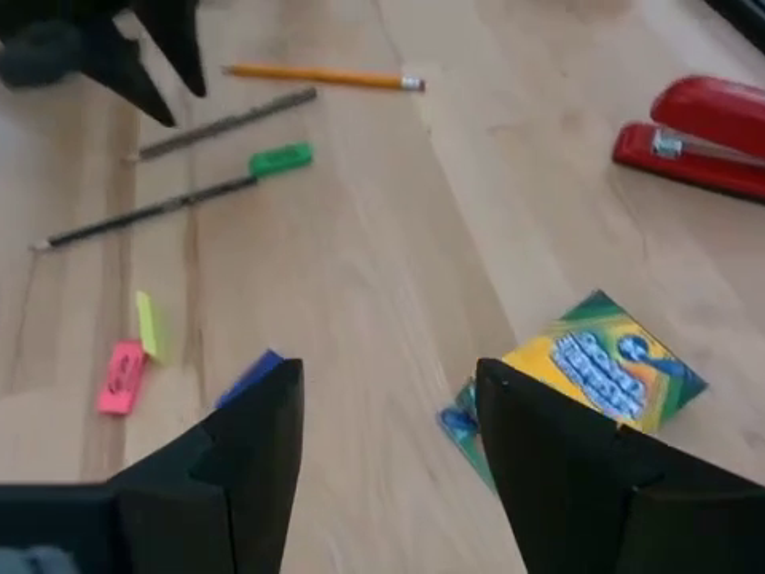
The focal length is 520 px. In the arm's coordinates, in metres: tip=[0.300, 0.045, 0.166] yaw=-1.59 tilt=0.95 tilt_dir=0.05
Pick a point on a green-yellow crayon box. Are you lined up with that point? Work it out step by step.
Green-yellow crayon box: pixel (608, 375)
Where the gripper would land if it went straight down: (398, 524)
Offset right in the picture ≈ 0.114 m
Offset up in the picture ≈ 0.066 m
Picture right, in the arm's axes = (cos(yaw), sin(yaw)) = (cos(-1.59), sin(-1.59)) = (-0.019, -1.000)
Picture up, in the arm's axes = (-sin(yaw), cos(yaw)) = (1.000, -0.019)
Move = offset right · picture right + offset up · picture up = 0.114 · (-0.019, -1.000) + 0.066 · (1.000, -0.019) = (0.064, -0.115) m
Goal = tip + move = (0.300, 0.045) + (0.064, -0.115) = (0.364, -0.070) m
Length of the move = √(0.064² + (-0.115)²) = 0.132 m
Lined up (within 0.02 m)? 0.132 ≥ 0.02, so no
